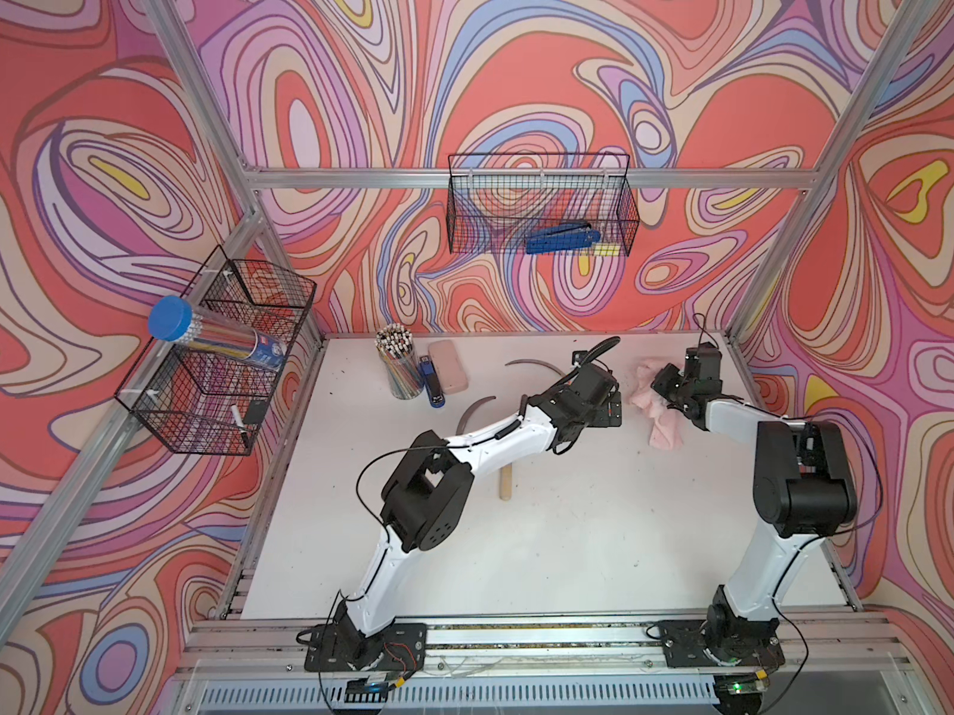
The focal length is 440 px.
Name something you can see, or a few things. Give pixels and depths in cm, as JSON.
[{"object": "yellow block in basket", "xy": [608, 249], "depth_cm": 85.8}, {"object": "blue capped pencil tube", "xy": [174, 318], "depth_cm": 63.1}, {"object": "blue tool in basket", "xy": [580, 236], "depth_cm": 87.3}, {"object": "aluminium front rail", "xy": [865, 649], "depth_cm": 75.2}, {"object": "blue black stapler", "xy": [436, 397], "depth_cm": 106.9}, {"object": "pink eraser block", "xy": [454, 380], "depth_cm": 109.8}]
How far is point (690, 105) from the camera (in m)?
0.832
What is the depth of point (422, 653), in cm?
73.7
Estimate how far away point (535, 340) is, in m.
1.237
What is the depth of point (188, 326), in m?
0.639
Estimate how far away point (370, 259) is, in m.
1.081
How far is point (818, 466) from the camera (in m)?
0.569
